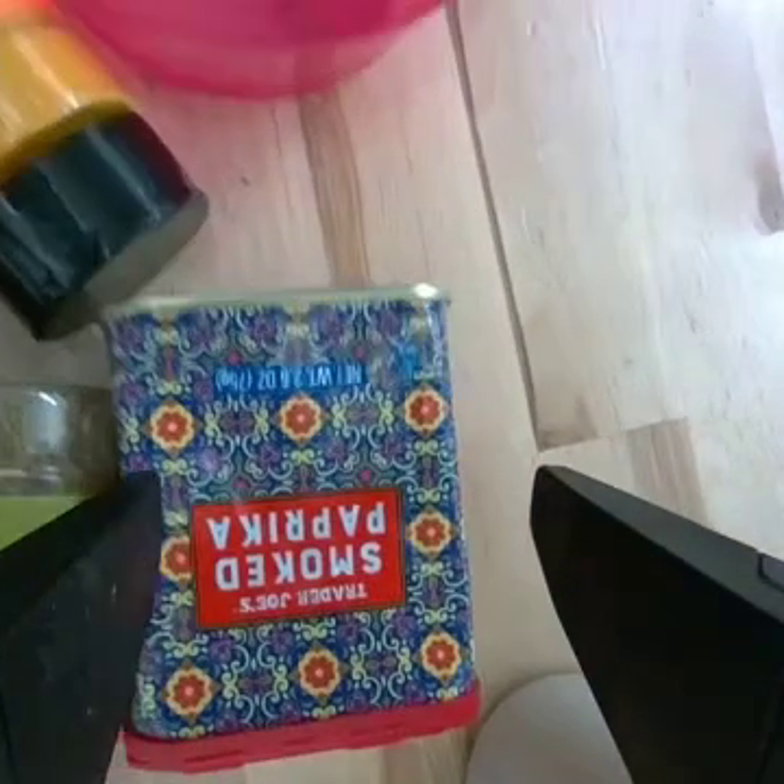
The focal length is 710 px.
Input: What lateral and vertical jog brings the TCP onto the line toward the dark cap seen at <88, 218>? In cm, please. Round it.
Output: Left: 5 centimetres / up: 4 centimetres
